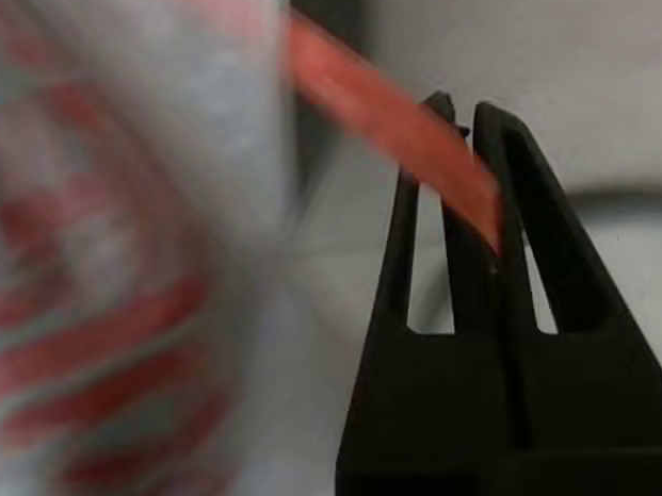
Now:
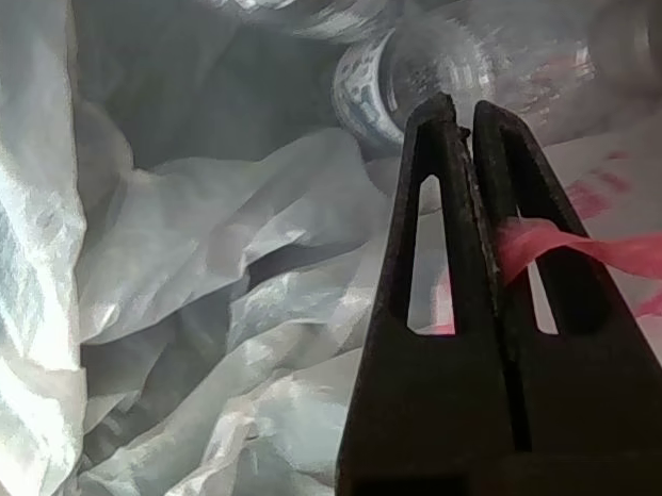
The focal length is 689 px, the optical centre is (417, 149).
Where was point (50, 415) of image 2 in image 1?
out of view
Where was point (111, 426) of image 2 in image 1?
out of view
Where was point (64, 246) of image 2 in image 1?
out of view
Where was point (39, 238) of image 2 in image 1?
out of view
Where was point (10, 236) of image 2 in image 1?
out of view
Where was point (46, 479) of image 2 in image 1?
out of view
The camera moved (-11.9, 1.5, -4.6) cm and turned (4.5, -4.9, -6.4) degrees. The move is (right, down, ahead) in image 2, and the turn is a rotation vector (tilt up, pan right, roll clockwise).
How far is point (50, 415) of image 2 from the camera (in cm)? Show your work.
Same point in image 1: out of view, so can't triangulate
Depth ≈ 17.5 cm
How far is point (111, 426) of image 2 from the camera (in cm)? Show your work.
Same point in image 1: out of view, so can't triangulate
Depth ≈ 19.5 cm
